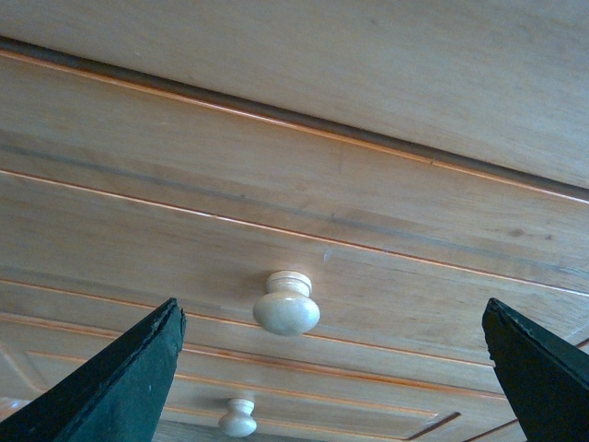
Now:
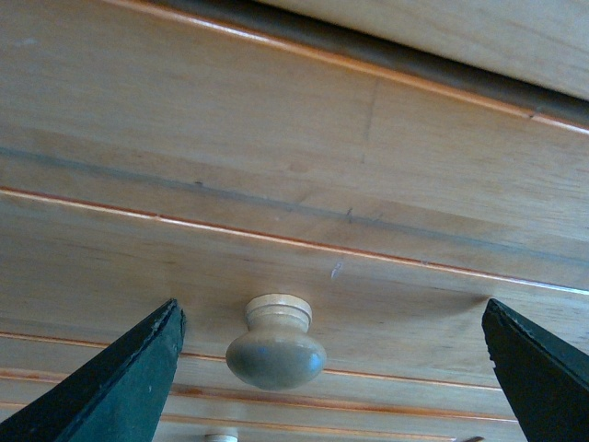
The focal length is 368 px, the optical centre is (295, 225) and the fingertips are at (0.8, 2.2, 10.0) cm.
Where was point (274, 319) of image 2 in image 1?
[285, 286]
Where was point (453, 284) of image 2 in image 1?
[407, 266]
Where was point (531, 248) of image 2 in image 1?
[454, 242]
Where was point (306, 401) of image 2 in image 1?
[309, 367]
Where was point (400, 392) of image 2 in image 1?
[384, 361]
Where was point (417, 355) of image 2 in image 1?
[391, 326]
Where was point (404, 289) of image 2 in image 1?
[374, 270]
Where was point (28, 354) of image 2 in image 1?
[109, 315]
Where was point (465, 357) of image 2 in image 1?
[427, 329]
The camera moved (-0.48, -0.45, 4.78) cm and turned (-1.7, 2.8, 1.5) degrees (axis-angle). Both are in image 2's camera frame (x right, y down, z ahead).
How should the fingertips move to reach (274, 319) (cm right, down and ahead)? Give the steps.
Match in image 1: (285, 286)
Lens distortion: small
Corrected for the turn = (285, 286) rotated by (1.7, -2.8, -1.5) degrees = (269, 275)
Shift in y = 275 - 319 = -44 px
Pixels from centre = 275 - 225 = 50 px
Depth = (focal length * move down - pixels from centre * move ahead) / shift = (368 * (-0.45) - 50 * 4.78) / (-44) = (-165.6 - 239) / (-44) = -404.6 / (-44) = 9.2 cm
Right of the camera = (x - centre x) * depth / focal length = (274 - 295) * 9.2 / 368 = -0.5 cm
Down from the camera = (y - centre y) * depth / focal length = (319 - 225) * 9.2 / 368 = 2.4 cm
Offset = (right, down, depth) - fingertips = (-0.5, 2.4, 9.2) - (0.8, 2.2, 10.0) = (-1.3, 0.2, -0.8) cm
Would closing now pinch that exact spot? yes
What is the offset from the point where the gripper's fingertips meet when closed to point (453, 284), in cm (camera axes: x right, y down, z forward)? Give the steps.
Match in image 1: (407, 266)
Lens distortion: small
Corrected for the turn = (407, 266) rotated by (1.7, -2.8, -1.5) degrees = (388, 252)
Shift in x = 388 - 453 = -65 px
Pixels from centre = 388 - 295 = 93 px
Depth = (focal length * move right - pixels from centre * move ahead) / shift = (368 * (-0.48) - 93 * 4.78) / (-65) = (-176.64 - 444.54) / (-65) = -621.18 / (-65) = 9.6 cm
Right of the camera = (x - centre x) * depth / focal length = (453 - 295) * 9.6 / 368 = 4.1 cm
Down from the camera = (y - centre y) * depth / focal length = (284 - 225) * 9.6 / 368 = 1.5 cm
Offset = (right, down, depth) - fingertips = (4.1, 1.5, 9.6) - (0.8, 2.2, 10.0) = (3.3, -0.7, -0.4) cm
Would closing now pinch that exact spot? maybe
